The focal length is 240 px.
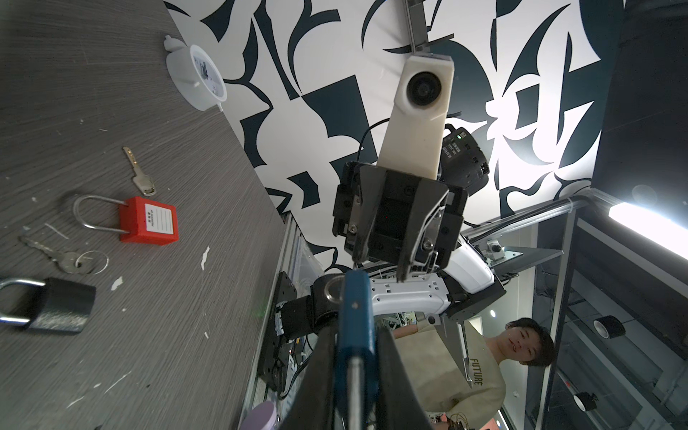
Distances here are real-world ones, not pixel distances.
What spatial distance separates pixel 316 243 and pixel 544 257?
25.65 inches

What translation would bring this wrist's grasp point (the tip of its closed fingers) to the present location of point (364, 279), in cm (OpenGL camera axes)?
(0.6, 2.3, -0.2)

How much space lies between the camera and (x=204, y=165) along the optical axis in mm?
385

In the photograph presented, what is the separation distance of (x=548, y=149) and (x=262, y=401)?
2.884ft

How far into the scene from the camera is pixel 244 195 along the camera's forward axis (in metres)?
0.481

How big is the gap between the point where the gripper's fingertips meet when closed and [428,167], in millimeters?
135

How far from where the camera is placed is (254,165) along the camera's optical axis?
0.629 meters

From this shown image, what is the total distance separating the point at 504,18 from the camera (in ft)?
1.756

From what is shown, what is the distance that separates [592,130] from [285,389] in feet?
3.173

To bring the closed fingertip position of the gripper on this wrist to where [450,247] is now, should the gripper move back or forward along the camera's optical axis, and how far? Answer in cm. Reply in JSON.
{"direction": "forward", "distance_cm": 9.2}

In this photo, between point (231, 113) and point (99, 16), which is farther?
point (231, 113)

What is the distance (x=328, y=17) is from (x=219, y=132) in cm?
31.5

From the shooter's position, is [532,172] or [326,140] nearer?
[326,140]

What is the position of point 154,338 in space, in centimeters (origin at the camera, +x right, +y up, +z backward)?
(-18.8, -11.8, -22.8)

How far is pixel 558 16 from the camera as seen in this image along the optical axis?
543 mm

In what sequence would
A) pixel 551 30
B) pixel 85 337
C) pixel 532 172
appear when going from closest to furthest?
pixel 85 337, pixel 551 30, pixel 532 172

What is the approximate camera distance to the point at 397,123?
0.579 ft

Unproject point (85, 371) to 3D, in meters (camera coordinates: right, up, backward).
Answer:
(-0.194, -0.112, -0.175)

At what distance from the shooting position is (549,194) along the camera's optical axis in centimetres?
76.5

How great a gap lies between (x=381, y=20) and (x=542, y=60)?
0.405 m

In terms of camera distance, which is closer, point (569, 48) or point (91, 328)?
point (91, 328)

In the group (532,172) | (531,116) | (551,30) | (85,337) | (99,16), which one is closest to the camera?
(85,337)

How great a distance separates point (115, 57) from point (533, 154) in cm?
89.9

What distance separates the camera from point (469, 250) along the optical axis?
37.9 cm

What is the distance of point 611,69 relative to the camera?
1.999 feet

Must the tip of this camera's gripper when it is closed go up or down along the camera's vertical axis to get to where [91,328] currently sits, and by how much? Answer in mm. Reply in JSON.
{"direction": "down", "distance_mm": 38}

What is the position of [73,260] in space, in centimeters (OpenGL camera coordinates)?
(-21.6, -4.0, -18.6)
